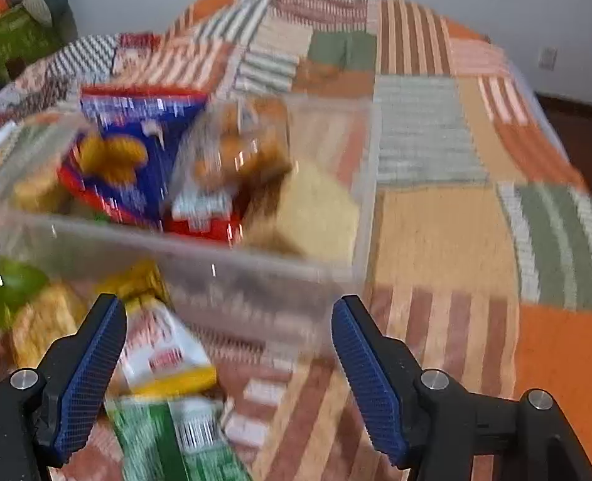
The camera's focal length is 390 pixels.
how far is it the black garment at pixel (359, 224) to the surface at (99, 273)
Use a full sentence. I don't see the black garment anywhere in the frame.
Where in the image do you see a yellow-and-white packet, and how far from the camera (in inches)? (162, 345), 6.9 inches
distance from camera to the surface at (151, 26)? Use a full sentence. Measured from the camera, the surface at (151, 26) is 56.3 inches away.
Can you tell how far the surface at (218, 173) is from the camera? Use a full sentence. Relative to the camera, the surface at (218, 173) sits at a depth of 8.5 inches.
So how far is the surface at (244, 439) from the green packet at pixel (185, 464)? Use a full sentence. The straight-line distance between the surface at (244, 439) and the green packet at pixel (185, 464) is 1.4 inches.
